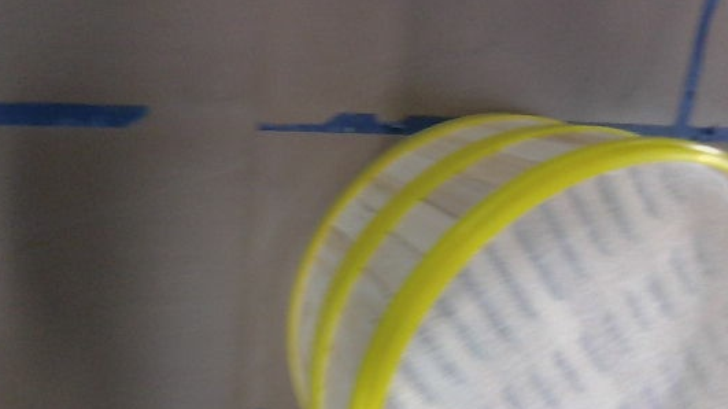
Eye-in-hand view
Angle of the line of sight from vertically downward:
23°
